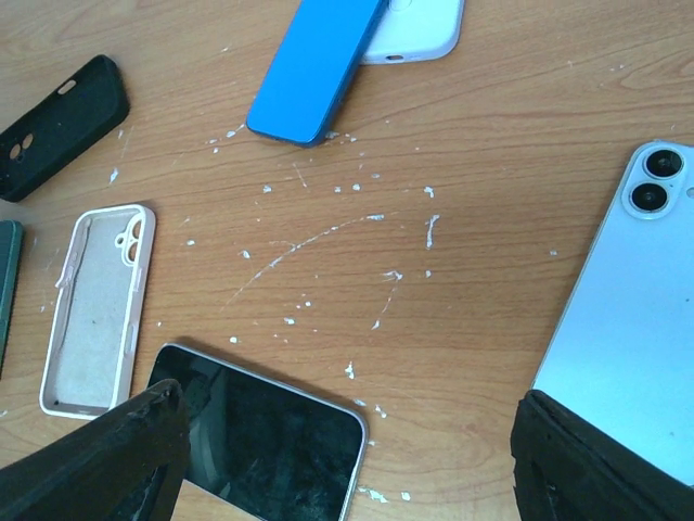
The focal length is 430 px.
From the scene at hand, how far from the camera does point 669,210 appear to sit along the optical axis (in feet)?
0.637

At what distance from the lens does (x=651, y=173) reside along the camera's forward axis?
19.9 cm

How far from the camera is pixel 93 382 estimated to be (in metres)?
0.298

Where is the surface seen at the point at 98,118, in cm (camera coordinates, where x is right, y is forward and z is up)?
(-21.3, 36.1, 12.0)

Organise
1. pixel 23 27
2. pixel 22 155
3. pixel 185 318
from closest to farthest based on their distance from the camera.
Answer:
pixel 185 318 → pixel 22 155 → pixel 23 27

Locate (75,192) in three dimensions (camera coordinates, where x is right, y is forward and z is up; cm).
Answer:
(-23.1, 35.7, 5.6)

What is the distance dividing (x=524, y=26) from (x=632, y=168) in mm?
111

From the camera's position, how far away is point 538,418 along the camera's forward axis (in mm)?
83

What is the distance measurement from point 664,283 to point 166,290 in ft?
0.954

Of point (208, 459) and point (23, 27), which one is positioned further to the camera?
point (23, 27)

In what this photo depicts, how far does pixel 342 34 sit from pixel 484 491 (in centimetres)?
27.4

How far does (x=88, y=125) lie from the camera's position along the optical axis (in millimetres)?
365

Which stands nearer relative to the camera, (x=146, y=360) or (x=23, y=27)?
(x=146, y=360)

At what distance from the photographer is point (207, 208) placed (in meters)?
0.302

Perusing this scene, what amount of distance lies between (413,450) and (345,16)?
26.5cm

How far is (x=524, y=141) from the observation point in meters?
0.234

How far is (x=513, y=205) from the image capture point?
0.749ft
